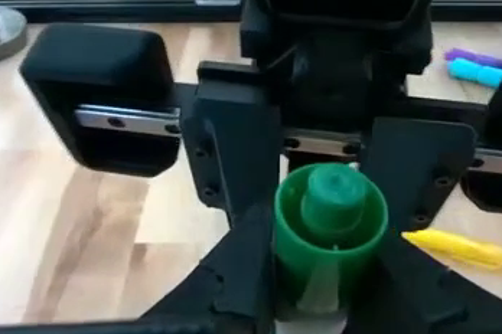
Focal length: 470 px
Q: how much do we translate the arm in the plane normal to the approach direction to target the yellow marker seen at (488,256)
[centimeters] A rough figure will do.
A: right by 12 cm, then down by 10 cm
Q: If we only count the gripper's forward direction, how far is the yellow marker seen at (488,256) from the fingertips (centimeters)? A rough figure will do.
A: 15 cm
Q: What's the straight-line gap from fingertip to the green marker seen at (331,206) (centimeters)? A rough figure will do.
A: 3 cm
